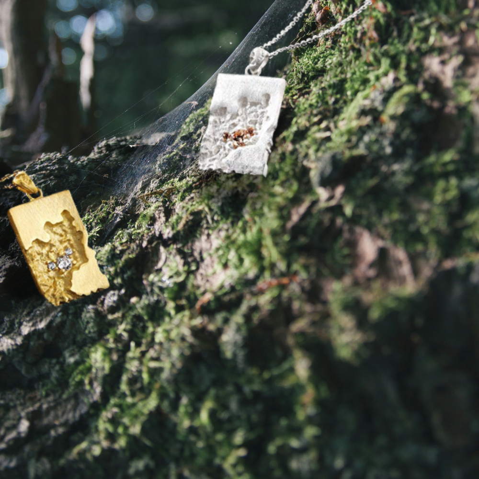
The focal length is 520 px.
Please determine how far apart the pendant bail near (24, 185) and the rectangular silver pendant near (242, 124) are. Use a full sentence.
The pendant bail near (24, 185) and the rectangular silver pendant near (242, 124) are 49 millimetres apart.

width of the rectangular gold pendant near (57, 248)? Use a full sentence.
In reality, the rectangular gold pendant near (57, 248) is 14 millimetres wide.

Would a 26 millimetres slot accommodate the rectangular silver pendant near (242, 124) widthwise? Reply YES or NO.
YES

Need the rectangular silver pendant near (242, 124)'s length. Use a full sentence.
The estimate for the length of the rectangular silver pendant near (242, 124) is 20 millimetres.

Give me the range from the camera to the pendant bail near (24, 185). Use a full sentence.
The estimated depth of the pendant bail near (24, 185) from the camera is 110 millimetres.

